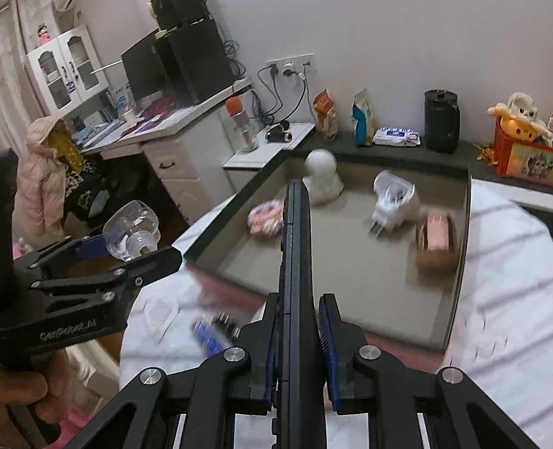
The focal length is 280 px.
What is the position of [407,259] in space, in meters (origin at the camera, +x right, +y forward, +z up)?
(0.143, 0.274, -0.038)

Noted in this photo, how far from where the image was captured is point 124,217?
196mm

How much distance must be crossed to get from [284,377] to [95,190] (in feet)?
5.961

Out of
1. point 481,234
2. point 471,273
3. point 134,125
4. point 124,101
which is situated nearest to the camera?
point 471,273

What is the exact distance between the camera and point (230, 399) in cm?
6.2

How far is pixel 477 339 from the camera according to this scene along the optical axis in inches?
7.30

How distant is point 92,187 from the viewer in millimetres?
1447

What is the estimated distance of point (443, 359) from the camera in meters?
0.155

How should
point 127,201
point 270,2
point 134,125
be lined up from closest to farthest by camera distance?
point 270,2 < point 134,125 < point 127,201

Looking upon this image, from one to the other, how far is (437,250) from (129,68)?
74.51 inches

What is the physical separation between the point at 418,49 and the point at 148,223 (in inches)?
43.20

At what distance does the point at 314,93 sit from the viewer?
116.5cm

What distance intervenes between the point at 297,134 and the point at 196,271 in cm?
106.0

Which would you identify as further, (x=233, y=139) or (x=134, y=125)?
(x=134, y=125)

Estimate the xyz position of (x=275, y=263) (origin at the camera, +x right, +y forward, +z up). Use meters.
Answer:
(-0.002, 0.329, -0.047)

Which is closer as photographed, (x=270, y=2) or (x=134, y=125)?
(x=270, y=2)

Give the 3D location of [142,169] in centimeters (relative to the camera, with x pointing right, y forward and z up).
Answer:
(-92.8, 171.1, 38.1)

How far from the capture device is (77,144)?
1638mm

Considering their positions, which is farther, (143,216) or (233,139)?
(233,139)

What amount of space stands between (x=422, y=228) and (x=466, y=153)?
0.897 meters

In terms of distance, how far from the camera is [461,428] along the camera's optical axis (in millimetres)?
38

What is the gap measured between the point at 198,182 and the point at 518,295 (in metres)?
1.151

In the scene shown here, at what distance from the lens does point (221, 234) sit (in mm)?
348
